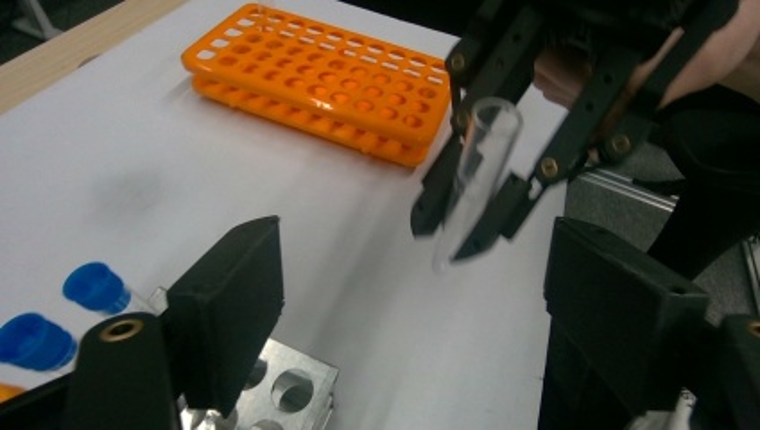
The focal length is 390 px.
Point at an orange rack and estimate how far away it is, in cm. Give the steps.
Position in the image: (332, 76)
Edge pixels: (199, 38), (442, 119)
Apparent size = √((442 - 199)² + (119 - 38)²) = 256 px
Real size ≈ 24.2 cm
Depth = focal length × real size / apparent size = 390 × 24.2 / 256 = 36.9 cm
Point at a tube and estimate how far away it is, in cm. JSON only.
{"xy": [475, 162], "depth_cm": 12.2}
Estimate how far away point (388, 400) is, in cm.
24.3
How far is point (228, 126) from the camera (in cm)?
36.9
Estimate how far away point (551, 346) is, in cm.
28.3
